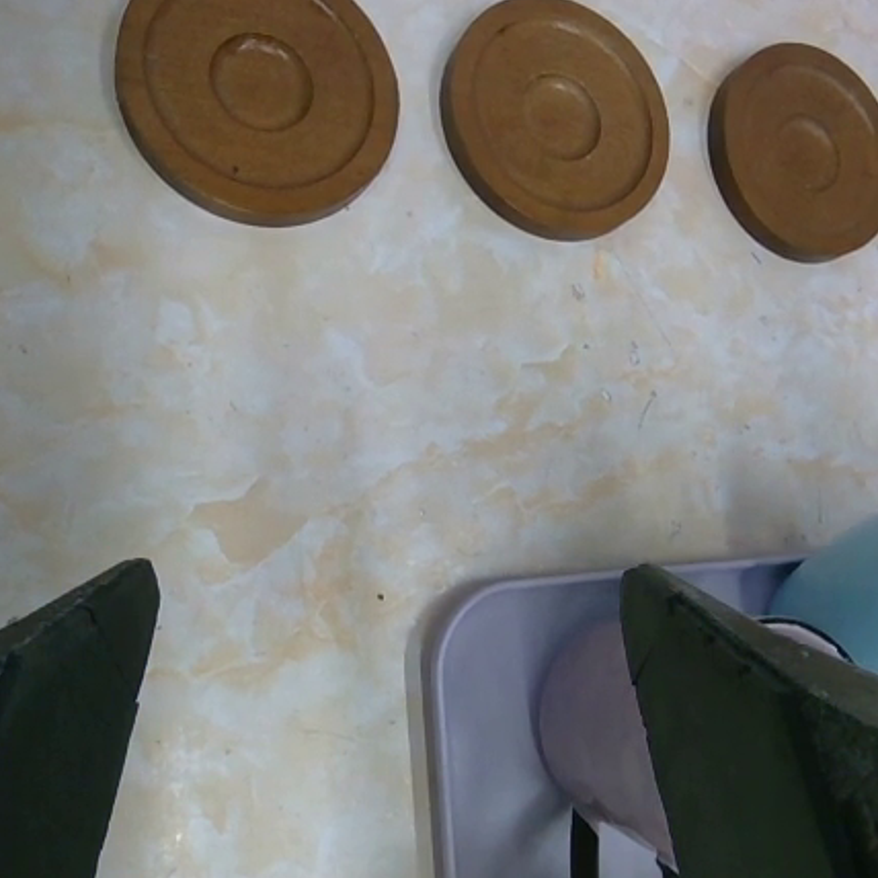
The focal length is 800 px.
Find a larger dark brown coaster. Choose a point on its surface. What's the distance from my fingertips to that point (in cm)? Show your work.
Where the fingertips would meet: pixel (389, 584), depth ≈ 14.9 cm
Larger dark brown coaster: pixel (257, 91), depth ≈ 31.0 cm
Ahead = object depth - fingertip depth = 31.0 - 14.9 = 16.1 cm
Right of the fingertips ≈ -5.0 cm
Down from the fingertips ≈ -17.1 cm
Straight-line distance = √(ahead² + right² + down²) = √(16.1² + (-5.0)² + (-17.1)²) = 24.0 cm
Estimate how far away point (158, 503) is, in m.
0.29
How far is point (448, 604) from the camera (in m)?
0.32
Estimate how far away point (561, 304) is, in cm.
35.0
